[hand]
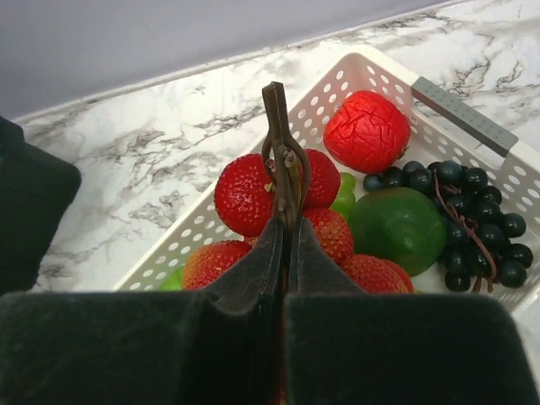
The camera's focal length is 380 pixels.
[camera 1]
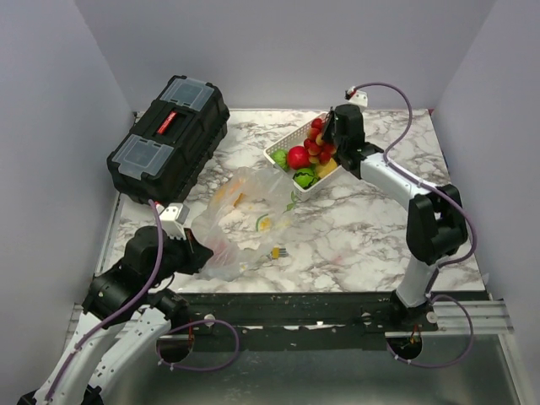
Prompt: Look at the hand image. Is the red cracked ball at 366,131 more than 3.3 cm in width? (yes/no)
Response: yes

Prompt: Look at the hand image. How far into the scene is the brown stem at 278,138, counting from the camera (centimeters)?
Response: Depth: 12.3 cm.

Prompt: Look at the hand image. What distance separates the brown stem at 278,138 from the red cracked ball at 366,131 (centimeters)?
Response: I get 17.6 cm.

